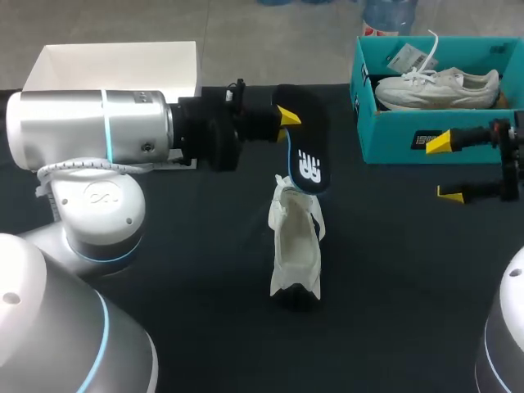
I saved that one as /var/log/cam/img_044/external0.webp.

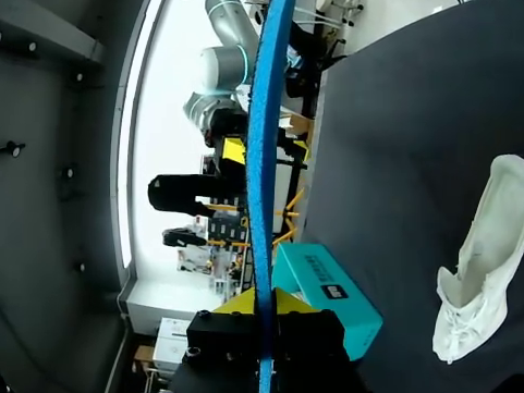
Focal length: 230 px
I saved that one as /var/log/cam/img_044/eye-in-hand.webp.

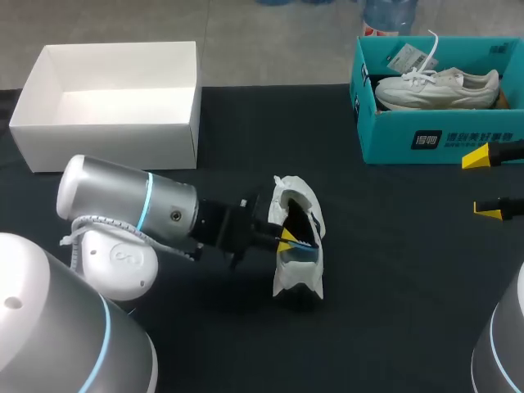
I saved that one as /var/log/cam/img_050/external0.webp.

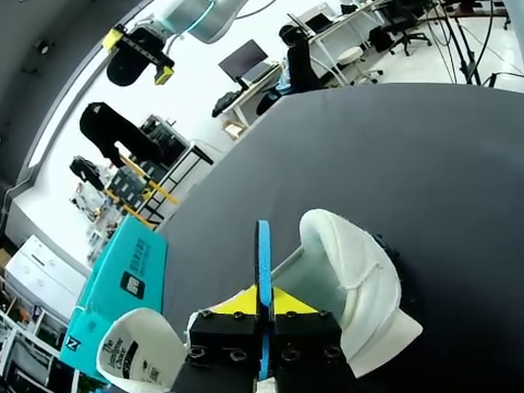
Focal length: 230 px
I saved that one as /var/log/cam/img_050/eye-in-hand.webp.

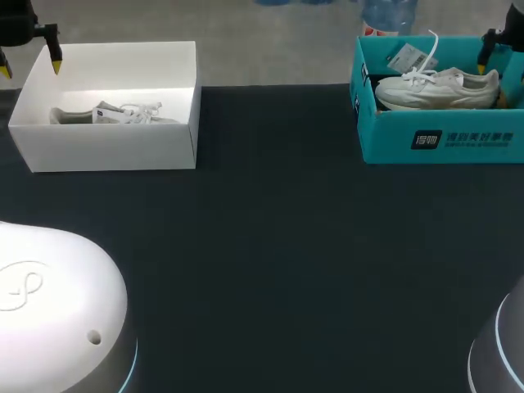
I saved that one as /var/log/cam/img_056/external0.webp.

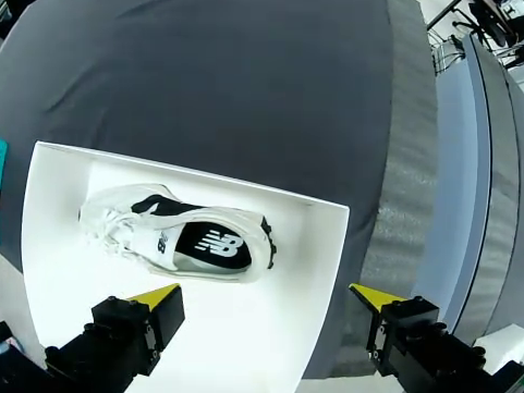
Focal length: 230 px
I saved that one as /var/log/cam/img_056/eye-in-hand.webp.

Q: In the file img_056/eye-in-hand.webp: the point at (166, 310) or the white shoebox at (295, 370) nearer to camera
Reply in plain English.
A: That's the point at (166, 310).
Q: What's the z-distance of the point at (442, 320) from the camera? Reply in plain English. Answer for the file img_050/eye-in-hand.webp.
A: 0.11m, roughly.
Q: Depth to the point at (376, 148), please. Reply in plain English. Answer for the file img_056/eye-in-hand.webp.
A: I'd estimate 0.34m.
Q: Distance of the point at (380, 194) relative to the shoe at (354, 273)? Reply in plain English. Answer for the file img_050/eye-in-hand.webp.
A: Close to 0.18m.
